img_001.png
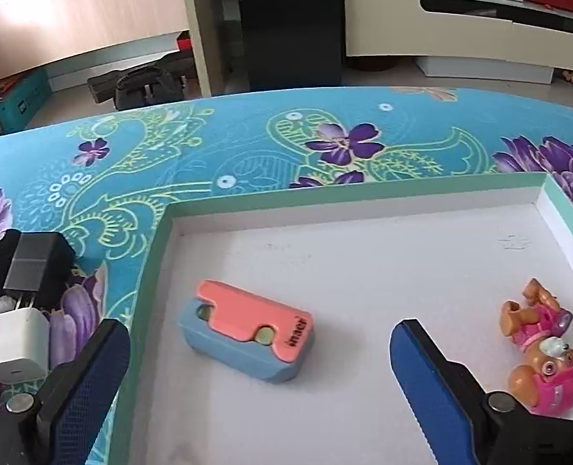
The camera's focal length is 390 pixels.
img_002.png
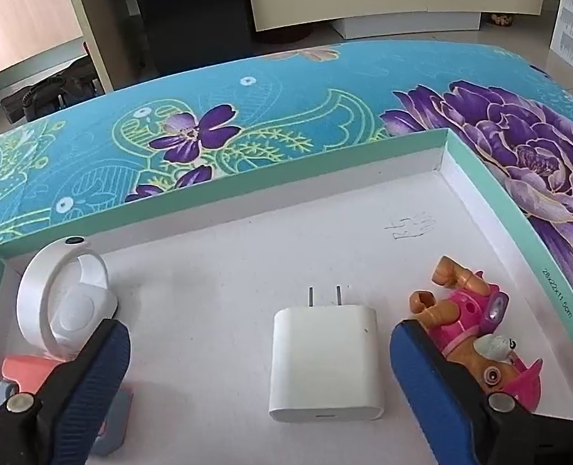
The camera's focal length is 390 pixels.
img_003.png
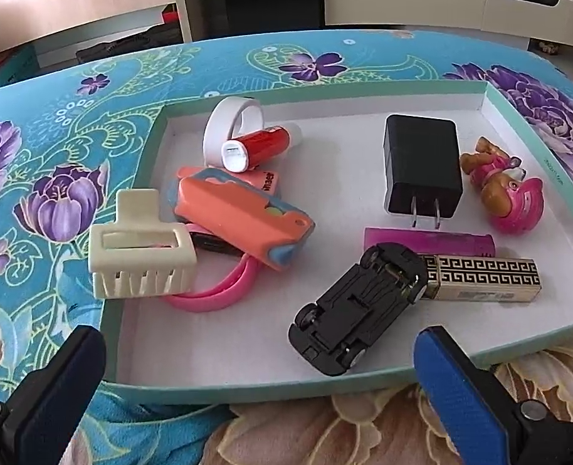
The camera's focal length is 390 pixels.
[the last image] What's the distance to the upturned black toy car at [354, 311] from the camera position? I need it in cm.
16.8

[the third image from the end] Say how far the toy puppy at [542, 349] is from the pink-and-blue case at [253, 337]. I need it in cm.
14.9

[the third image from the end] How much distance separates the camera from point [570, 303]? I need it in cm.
20.2

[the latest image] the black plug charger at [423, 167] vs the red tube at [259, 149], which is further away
red tube

